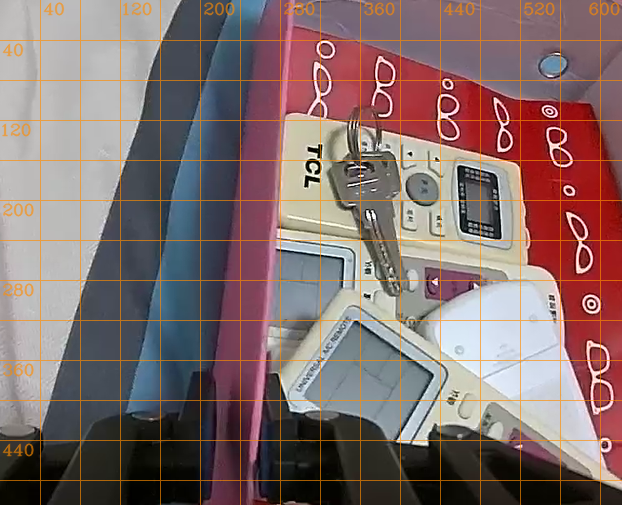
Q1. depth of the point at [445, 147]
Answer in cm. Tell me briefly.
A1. It's 27.8 centimetres away.

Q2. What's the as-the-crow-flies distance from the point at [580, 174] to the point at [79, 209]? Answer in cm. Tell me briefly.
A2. About 25.7 centimetres, straight-line.

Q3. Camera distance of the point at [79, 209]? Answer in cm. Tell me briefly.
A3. The camera is 24.9 centimetres from the point at [79, 209].

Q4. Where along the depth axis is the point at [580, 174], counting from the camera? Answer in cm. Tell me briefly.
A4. I'd estimate 31.1 centimetres.

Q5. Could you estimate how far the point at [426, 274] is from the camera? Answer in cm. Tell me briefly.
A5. About 24.8 centimetres.

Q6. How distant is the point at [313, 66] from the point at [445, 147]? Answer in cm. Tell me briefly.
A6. Roughly 7.6 centimetres.

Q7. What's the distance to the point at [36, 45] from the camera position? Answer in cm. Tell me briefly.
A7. About 28.8 centimetres from the camera.

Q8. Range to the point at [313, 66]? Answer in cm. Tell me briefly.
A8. The camera is 29.3 centimetres from the point at [313, 66].

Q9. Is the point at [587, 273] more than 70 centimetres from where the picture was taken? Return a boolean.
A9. false

